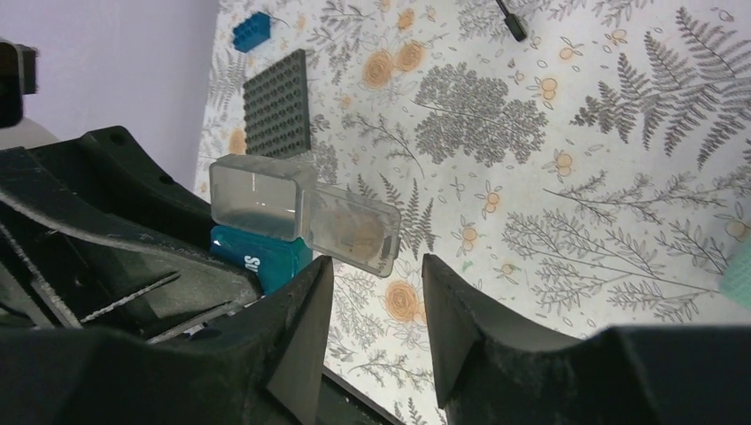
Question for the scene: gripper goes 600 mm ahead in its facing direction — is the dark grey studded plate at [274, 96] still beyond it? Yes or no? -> no
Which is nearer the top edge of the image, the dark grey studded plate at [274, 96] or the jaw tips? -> the dark grey studded plate at [274, 96]
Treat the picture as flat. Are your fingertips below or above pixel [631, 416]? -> above
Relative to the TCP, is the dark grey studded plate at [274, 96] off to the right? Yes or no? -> no
